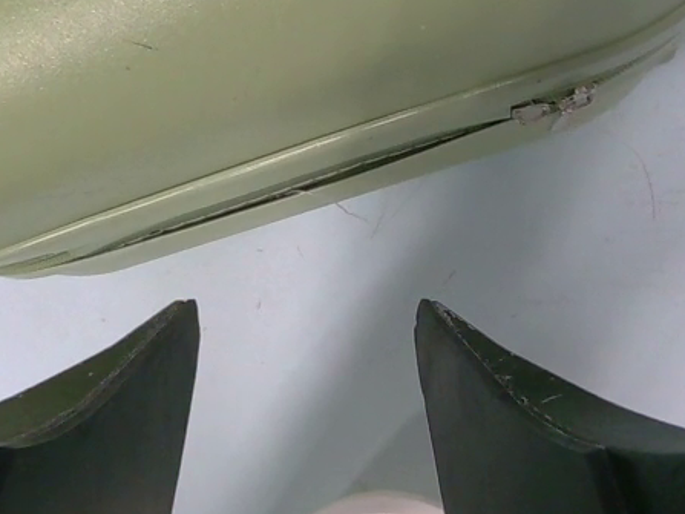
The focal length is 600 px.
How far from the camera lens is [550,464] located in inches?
2.75

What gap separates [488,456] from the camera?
3.64 inches

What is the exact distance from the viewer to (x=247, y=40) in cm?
15.7

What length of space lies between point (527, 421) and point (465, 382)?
0.086 feet

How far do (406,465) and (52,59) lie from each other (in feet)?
0.898

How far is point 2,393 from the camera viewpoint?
1.383 feet

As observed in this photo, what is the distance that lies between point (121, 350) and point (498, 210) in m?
0.268

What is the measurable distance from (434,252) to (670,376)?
133mm

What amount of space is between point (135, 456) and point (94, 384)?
14 millimetres

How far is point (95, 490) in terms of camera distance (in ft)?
0.259

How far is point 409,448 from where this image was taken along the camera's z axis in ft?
1.120

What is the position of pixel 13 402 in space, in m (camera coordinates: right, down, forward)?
(-0.046, 0.020, 0.082)

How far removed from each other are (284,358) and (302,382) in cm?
1.8

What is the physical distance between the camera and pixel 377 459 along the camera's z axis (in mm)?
346

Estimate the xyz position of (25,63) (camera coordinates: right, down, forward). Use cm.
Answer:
(-8.7, -5.3, 15.8)

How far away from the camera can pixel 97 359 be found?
10.3 cm

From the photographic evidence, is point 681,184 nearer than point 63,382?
No

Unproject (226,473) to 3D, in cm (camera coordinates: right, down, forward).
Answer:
(-7.2, 13.1, 36.9)

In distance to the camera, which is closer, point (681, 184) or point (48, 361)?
point (681, 184)

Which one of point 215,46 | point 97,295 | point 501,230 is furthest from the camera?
point 97,295

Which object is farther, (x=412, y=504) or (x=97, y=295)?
(x=97, y=295)

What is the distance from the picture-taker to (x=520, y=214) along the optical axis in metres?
0.338

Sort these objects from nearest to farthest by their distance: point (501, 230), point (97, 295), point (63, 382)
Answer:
1. point (63, 382)
2. point (501, 230)
3. point (97, 295)
